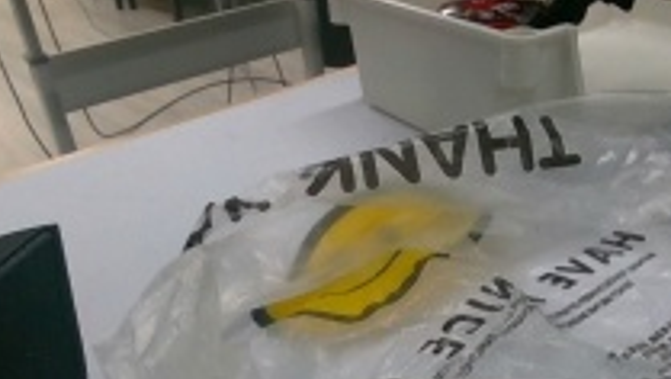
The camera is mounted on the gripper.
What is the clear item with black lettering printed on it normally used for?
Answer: It is a plastic bag, normally used for carrying shopping or takeaway food.
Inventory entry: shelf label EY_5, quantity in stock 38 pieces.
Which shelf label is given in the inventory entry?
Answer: The shelf label is EY_5.
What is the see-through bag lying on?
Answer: A white tabletop
The spot at pixel <274, 370> closer than the spot at pixel <544, 59>?
Answer: yes
Given the spot at pixel <643, 56> and the bin at pixel <447, 59>, return the one closer to the camera.
Answer: the bin at pixel <447, 59>
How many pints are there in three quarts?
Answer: Six pints
What is the distance between the camera and the spot at pixel <184, 165>?
Answer: 0.44 m
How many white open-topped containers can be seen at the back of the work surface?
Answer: There is one white open-topped container.
